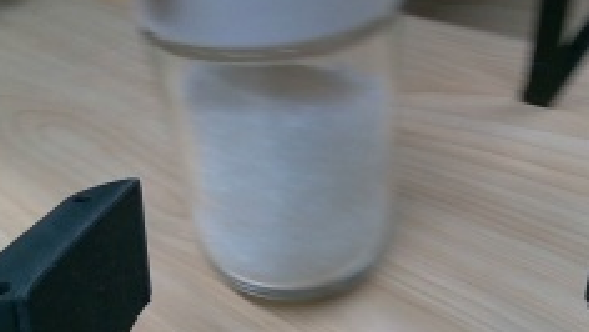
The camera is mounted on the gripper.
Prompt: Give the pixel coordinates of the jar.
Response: (285, 118)

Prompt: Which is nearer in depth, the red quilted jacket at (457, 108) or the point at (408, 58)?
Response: No red quilted jacket in view, so I can't say.

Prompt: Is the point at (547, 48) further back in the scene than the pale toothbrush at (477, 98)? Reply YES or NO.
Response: I don't see a pale toothbrush.

